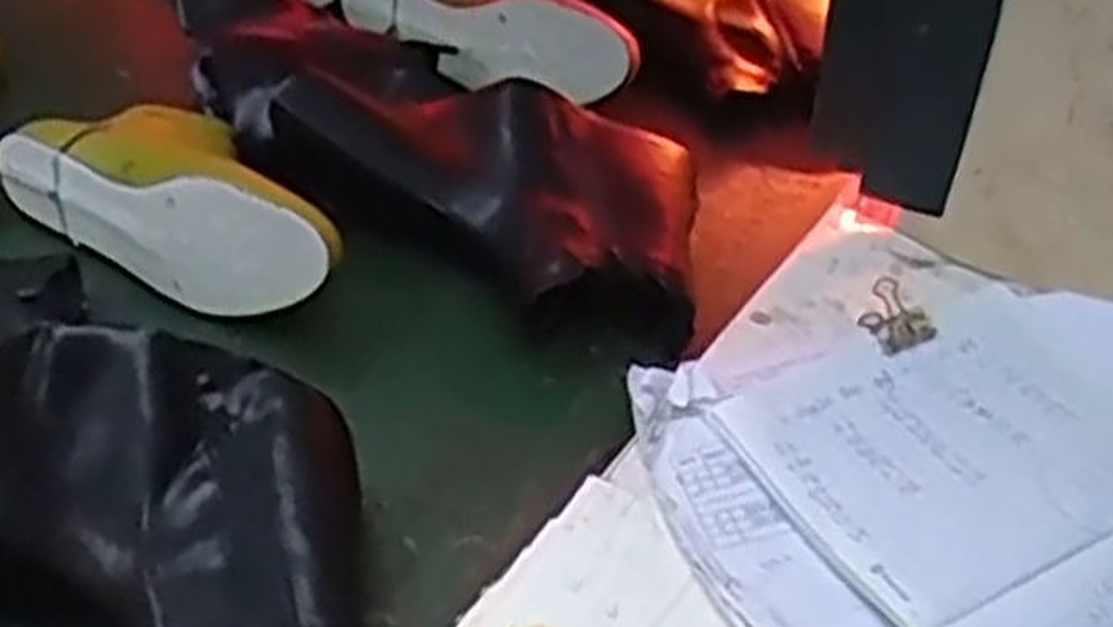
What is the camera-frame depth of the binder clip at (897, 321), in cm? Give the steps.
Opposite edges: (876, 280), (931, 340)
Actual span parallel to the image plane ≈ 4.3 cm
Span in pixels = √((931 − 876)² + (340 − 280)²) = 81 px
Focal length ≈ 1280 px
Depth = focal length × actual span ÷ span in pixels = 1280 × 4.3 ÷ 81 = 68.0 cm
